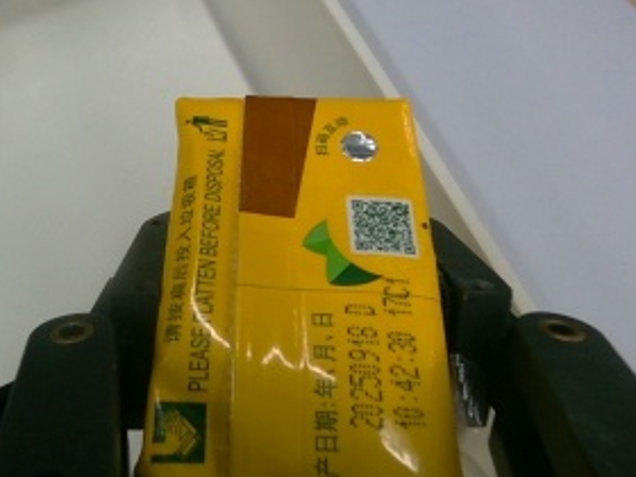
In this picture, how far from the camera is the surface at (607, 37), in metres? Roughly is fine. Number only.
0.29
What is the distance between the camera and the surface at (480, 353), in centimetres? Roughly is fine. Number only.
8
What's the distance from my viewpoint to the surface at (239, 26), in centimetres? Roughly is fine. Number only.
25
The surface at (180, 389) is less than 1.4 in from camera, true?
No.
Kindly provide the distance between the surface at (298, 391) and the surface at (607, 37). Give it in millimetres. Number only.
297
